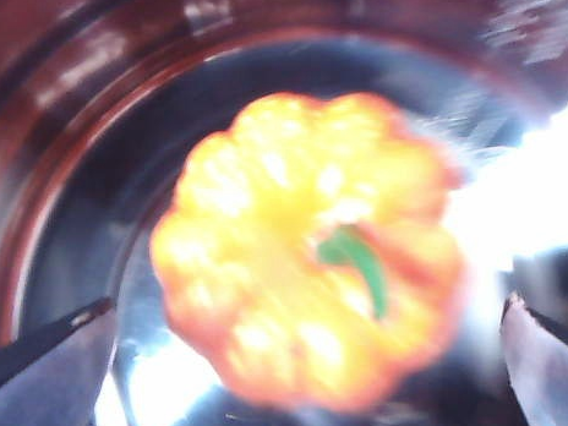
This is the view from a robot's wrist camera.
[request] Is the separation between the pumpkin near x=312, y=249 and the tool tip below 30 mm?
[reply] yes
